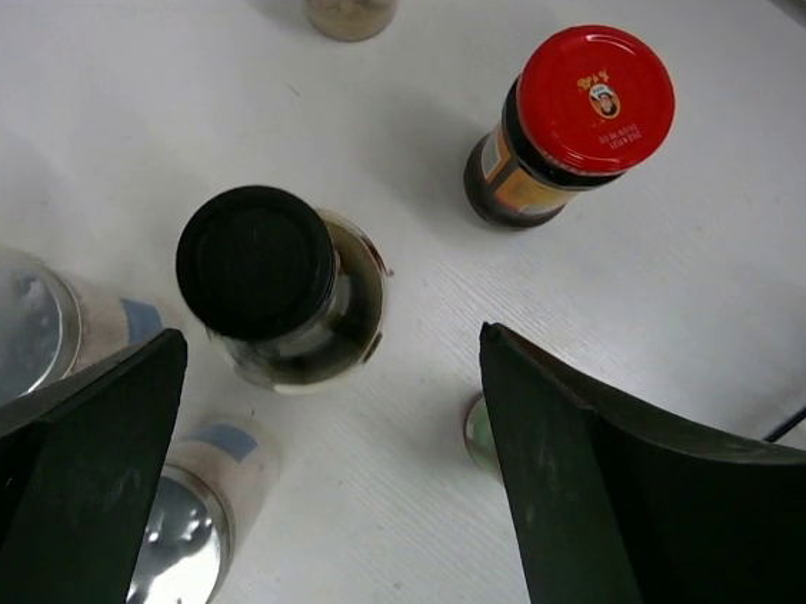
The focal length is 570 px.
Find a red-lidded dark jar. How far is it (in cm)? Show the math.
Position in the image: (588, 112)
Opposite edges: (524, 67), (600, 185)
Size in pixels = sqrt((600 - 524)**2 + (185 - 67)**2) = 140 px
Real size ~ 6.1 cm
Distance = focal length * real size / size in pixels = 570 * 6.1 / 140 = 24.8 cm
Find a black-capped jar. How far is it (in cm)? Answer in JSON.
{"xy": [283, 282], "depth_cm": 10.8}
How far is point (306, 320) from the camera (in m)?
0.109
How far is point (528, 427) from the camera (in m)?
0.109
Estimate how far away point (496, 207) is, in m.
0.330
